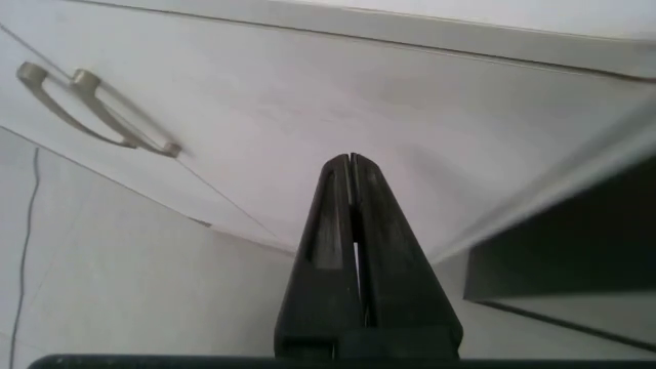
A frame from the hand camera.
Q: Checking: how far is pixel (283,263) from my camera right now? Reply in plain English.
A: I'd estimate 95.0 cm.
